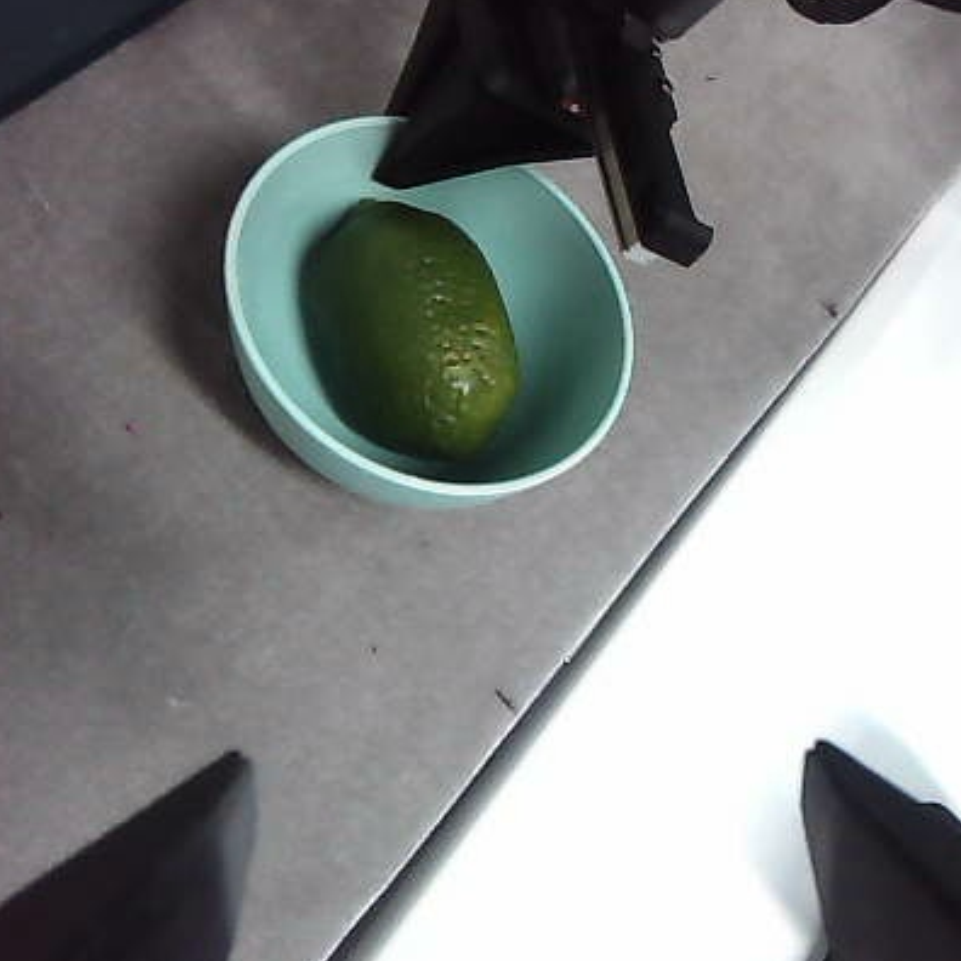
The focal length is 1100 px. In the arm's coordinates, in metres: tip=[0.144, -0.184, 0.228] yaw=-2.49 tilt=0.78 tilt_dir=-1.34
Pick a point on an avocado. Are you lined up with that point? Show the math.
Avocado: pixel (413, 326)
Spot straight below the gripper: (257, 855)
Offset right in the image ≈ 0.026 m
Offset up in the image ≈ 0.145 m
Image right, in the arm's axes = (cos(yaw), sin(yaw)) = (cos(-2.49), sin(-2.49)) = (-0.795, -0.606)
Image up, in the arm's axes = (-sin(yaw), cos(yaw)) = (0.606, -0.795)
Move = offset right * image right + offset up * image up = 0.026 * (-0.795, -0.606) + 0.145 * (0.606, -0.795) = (0.067, -0.131) m
New position = tip + move = (0.144, -0.184) + (0.067, -0.131) = (0.211, -0.315) m
Length of the move = sqrt(0.067^2 + (-0.131)^2) = 0.147 m
Lined up (within 0.02 m)? 0.147 >= 0.02, so no
